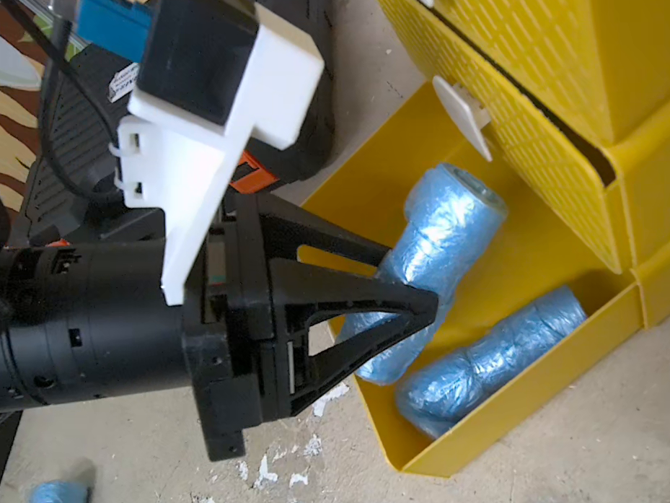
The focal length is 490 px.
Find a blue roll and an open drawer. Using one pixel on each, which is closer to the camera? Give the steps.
Blue roll: at (456, 213), depth ≈ 20.2 cm
Open drawer: at (513, 419), depth ≈ 25.7 cm
Compare the depths: 20.2 < 25.7
Closer: blue roll
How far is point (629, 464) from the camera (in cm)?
24.3
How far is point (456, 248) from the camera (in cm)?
20.7
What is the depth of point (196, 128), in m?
0.14
